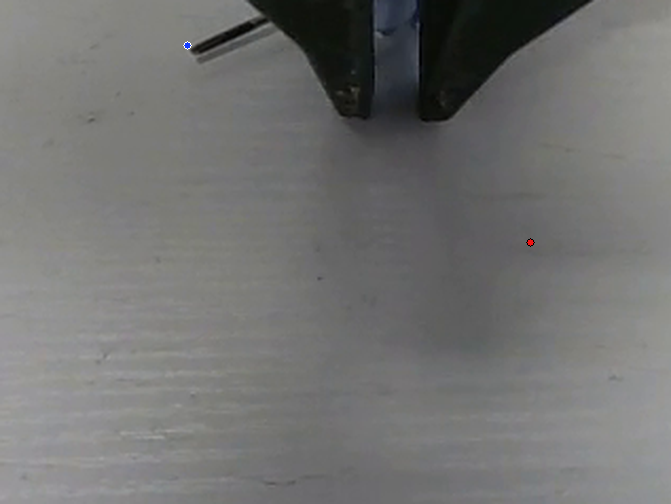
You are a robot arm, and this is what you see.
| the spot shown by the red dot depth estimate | 135 mm. |
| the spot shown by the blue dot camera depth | 155 mm. |
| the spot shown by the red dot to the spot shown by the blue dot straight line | 73 mm. |
